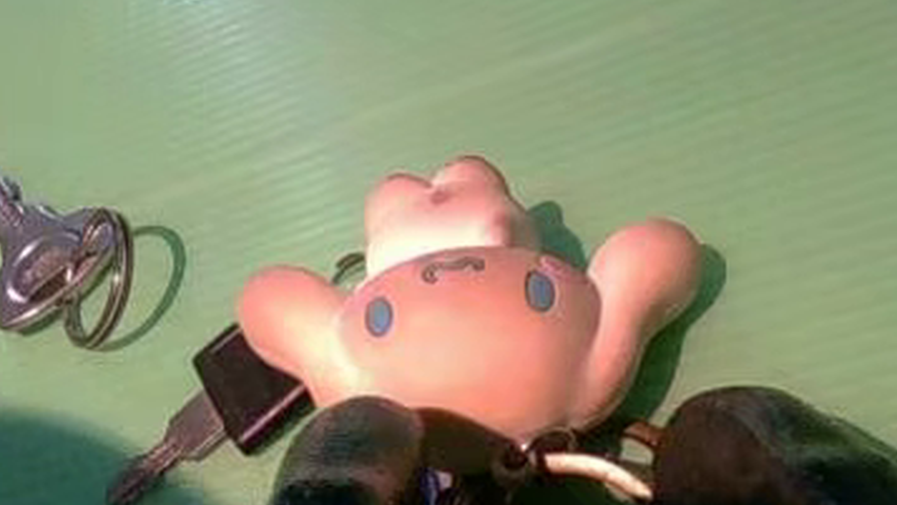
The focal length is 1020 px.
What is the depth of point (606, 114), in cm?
14.6
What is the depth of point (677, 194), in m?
0.135
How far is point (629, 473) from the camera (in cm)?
11.6
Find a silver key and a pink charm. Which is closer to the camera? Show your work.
Silver key: pixel (197, 430), depth ≈ 14.5 cm
Pink charm: pixel (471, 327), depth ≈ 11.5 cm
Depths: 11.5 < 14.5
Closer: pink charm
